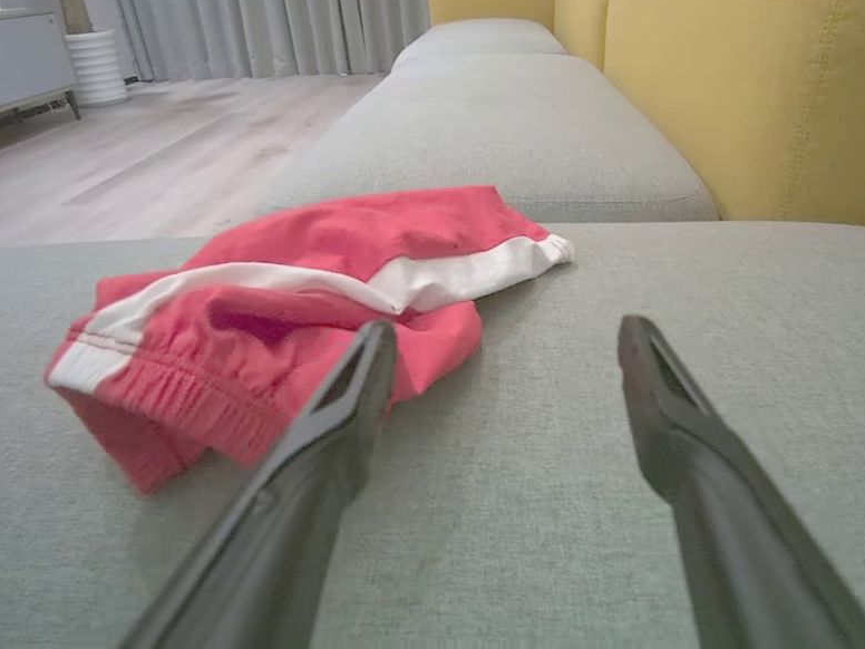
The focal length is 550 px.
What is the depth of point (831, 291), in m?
0.349
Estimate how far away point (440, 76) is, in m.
1.132
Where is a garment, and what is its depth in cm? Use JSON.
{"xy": [285, 316], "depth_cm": 20.2}
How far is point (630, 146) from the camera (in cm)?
73.2
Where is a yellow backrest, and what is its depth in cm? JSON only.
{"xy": [844, 48], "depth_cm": 50.1}
